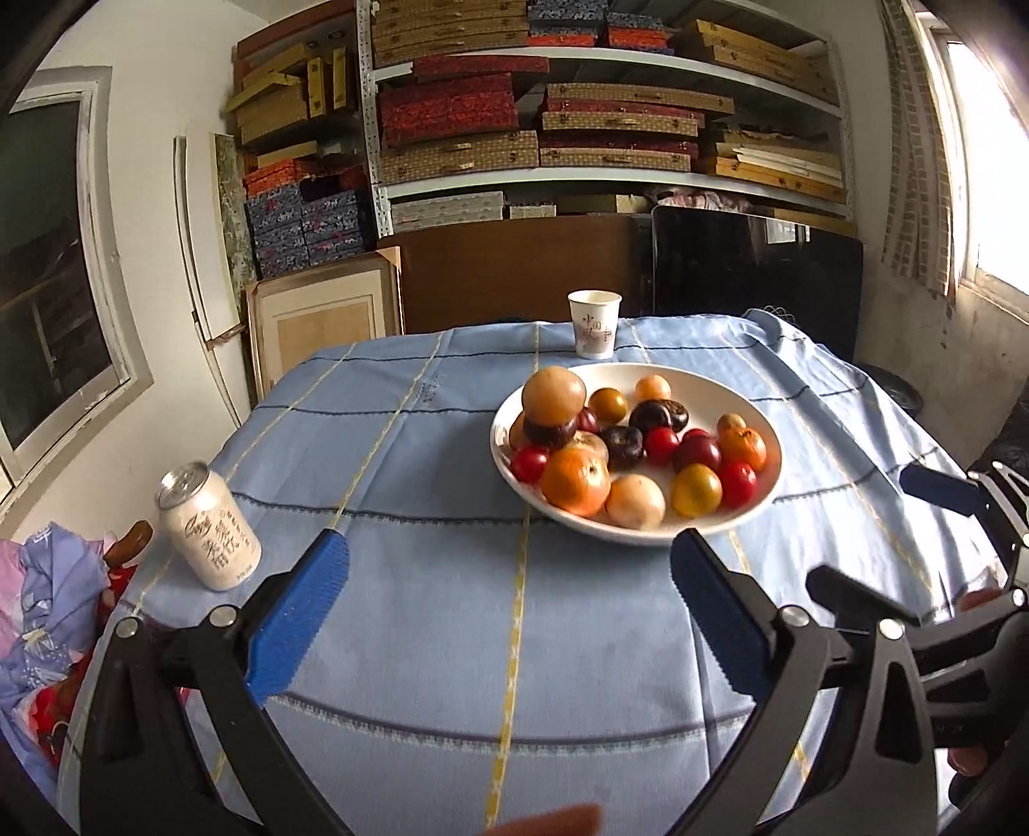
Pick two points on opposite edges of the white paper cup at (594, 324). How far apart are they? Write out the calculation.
Real size: about 6.0 cm
Edge pixels: (573, 324), (617, 324)
Size in pixels = 617 - 573 = 44 px
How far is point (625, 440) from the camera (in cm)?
32.1
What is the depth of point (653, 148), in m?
1.078
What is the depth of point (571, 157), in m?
1.089
